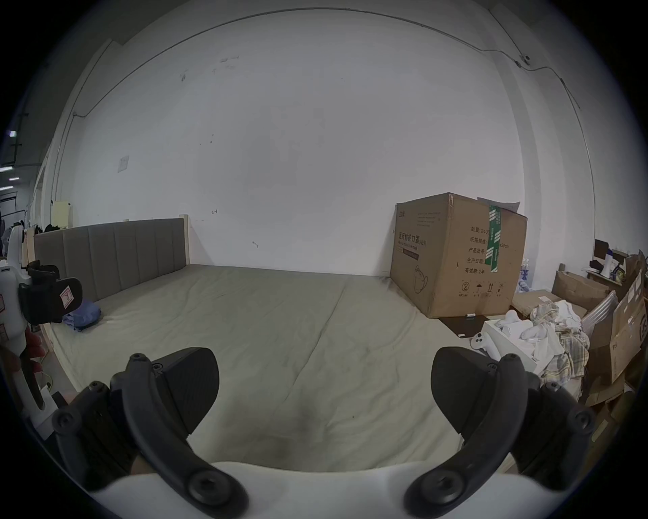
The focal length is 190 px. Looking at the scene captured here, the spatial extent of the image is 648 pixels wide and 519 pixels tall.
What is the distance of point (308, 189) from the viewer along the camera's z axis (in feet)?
3.876

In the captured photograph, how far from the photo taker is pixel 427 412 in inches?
10.43

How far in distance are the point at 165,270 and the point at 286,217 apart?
35.56 inches

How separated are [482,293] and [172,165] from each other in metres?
2.198

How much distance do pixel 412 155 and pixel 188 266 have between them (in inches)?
70.56

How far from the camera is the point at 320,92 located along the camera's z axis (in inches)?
40.60

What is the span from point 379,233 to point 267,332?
0.958 meters

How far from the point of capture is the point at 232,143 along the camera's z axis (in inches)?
43.90

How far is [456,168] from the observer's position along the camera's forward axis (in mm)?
1106

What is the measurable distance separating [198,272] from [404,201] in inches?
56.70

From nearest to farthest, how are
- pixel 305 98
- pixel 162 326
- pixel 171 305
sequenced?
pixel 162 326 < pixel 171 305 < pixel 305 98

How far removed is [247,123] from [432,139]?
4.406 ft

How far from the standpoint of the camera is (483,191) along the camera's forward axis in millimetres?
1127

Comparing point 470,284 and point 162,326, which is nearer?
point 162,326

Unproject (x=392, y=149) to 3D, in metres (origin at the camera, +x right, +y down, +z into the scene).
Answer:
(0.461, -0.743, 1.110)

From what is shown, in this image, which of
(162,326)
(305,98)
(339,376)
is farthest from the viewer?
(305,98)

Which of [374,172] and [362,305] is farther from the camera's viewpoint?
[374,172]

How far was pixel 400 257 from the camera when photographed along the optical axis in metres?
1.080

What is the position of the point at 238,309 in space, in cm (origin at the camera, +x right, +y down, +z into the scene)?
(-32.3, 18.6, 66.9)

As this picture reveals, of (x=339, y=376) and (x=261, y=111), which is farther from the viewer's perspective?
(x=261, y=111)

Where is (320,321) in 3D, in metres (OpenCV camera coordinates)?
(-0.011, 0.211, 0.640)

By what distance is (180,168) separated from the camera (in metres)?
1.137

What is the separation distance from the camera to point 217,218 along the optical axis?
4.012 feet
